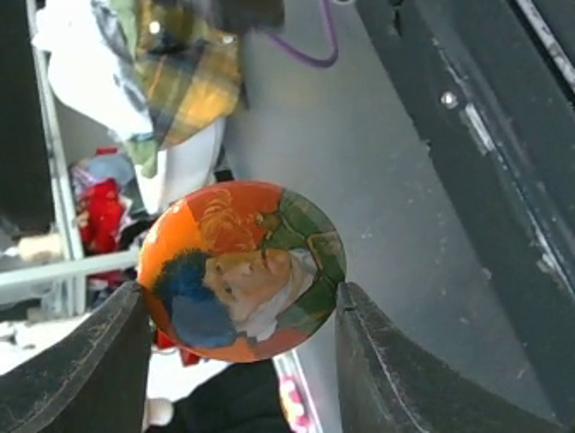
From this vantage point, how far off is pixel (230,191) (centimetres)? Close to 13.6 centimetres.
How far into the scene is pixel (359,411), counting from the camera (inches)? It's 3.4 inches away.
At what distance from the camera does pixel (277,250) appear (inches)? About 5.3 inches from the camera.
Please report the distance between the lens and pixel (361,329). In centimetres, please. Maybe 10.9 centimetres.
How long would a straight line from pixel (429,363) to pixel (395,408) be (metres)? About 0.019 metres, straight-line.
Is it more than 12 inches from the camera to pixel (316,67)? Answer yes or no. yes
